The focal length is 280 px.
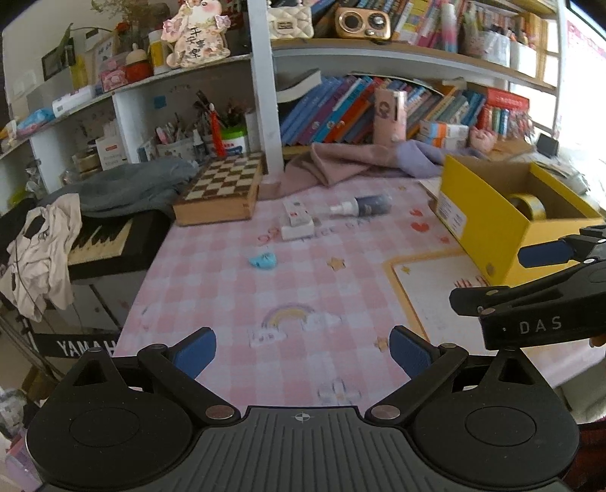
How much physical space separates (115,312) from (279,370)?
1122 millimetres

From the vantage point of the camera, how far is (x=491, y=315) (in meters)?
0.109

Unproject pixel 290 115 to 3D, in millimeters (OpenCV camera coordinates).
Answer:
(-37, -388, 678)

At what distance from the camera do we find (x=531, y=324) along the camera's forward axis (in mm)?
92

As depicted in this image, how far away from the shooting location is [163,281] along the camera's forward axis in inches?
15.35

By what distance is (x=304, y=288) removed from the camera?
36.5cm

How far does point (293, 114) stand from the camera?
67.8 cm

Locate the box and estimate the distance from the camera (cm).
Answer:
[492, 223], 32.4 cm

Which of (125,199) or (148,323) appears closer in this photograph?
(148,323)

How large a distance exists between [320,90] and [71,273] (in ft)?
2.413

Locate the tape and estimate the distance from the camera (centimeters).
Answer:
(528, 206), 36.4 centimeters

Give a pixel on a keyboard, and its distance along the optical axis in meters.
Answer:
[102,242], 0.470 meters

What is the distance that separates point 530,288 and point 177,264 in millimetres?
444

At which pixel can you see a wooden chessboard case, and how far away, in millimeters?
(224, 189), 508 millimeters

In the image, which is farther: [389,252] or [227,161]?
[227,161]

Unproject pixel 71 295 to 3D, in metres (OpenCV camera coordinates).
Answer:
(-0.516, 0.074, 0.467)

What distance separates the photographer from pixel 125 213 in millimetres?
503

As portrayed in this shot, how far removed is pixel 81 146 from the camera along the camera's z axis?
795 millimetres

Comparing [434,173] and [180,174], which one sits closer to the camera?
[180,174]

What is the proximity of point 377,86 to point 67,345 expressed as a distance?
1.351 meters

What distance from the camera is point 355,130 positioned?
707 mm
